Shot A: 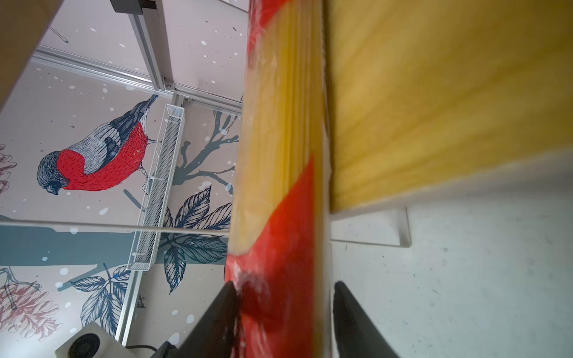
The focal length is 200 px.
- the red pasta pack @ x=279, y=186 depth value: 71 millimetres
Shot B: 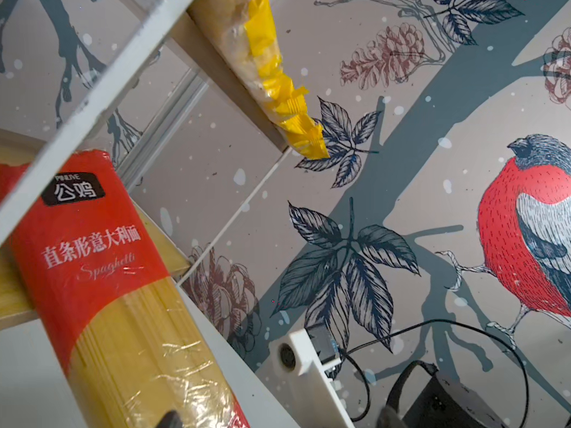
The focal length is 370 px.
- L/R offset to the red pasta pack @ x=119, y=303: 94 millimetres to the left
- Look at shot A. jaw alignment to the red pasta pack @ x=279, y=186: 1 millimetre to the left / 53 millimetres up
